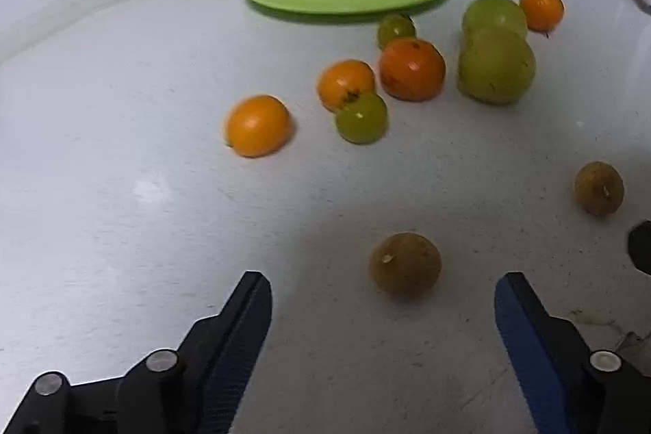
How wide do my fingers need to spread to hold the small brown fruit in cm?

2.8 cm

